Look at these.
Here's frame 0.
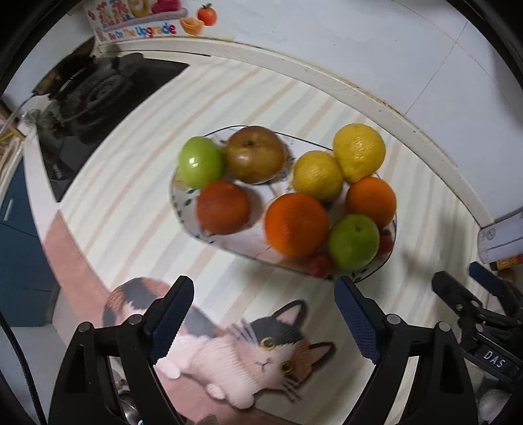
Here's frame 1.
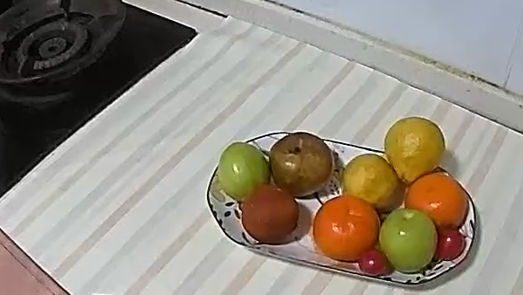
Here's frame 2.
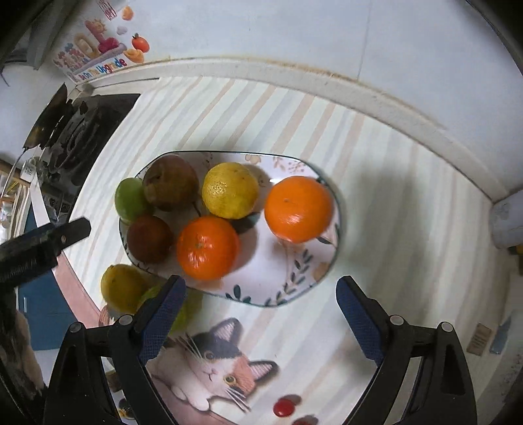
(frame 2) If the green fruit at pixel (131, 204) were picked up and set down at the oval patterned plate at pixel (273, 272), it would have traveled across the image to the right.
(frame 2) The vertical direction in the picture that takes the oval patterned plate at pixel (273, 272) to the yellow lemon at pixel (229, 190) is up.
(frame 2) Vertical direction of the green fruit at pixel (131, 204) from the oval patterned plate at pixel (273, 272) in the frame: up
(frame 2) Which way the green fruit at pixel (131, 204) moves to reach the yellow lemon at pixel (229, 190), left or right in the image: right.
